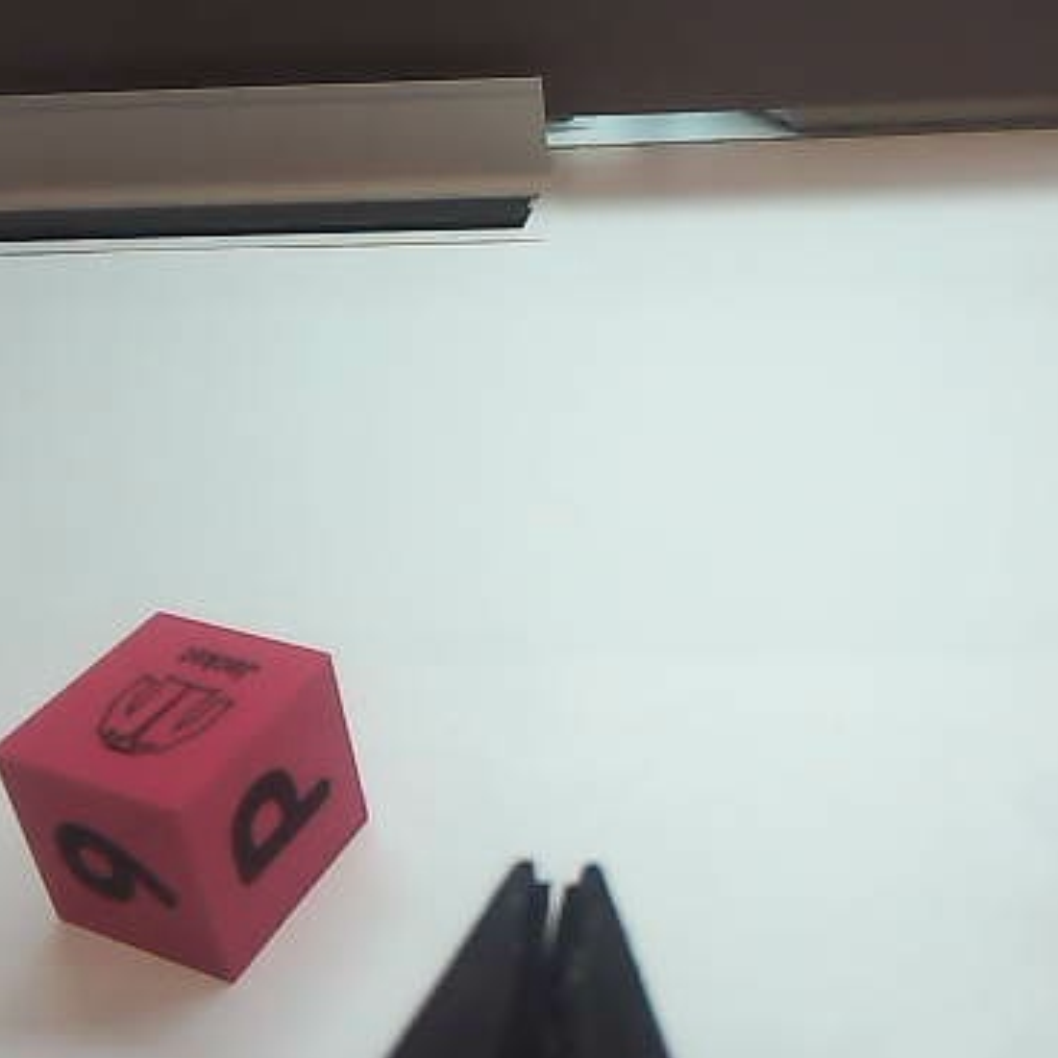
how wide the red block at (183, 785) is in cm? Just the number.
7
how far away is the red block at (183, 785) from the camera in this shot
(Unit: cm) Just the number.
26
